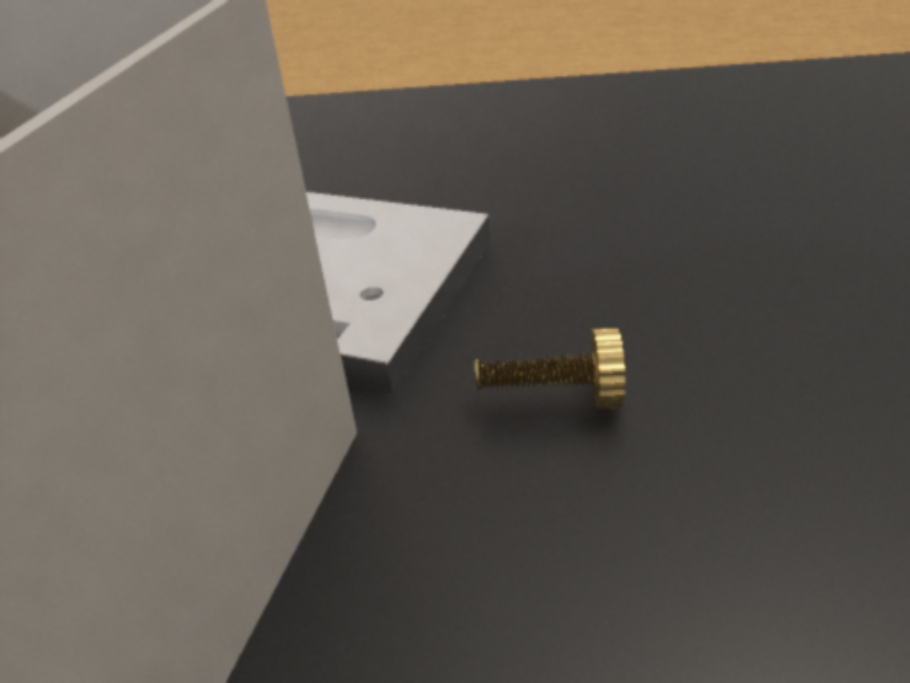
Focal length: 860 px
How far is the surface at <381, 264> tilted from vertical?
90°
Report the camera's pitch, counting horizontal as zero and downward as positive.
38°
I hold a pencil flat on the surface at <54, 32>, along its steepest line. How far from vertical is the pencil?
0°
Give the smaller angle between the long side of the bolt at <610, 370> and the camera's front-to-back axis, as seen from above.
86°
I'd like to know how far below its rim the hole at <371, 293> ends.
4 millimeters
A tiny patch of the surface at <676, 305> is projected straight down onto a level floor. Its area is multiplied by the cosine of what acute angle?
0°
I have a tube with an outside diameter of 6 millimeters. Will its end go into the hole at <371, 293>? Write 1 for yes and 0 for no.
1
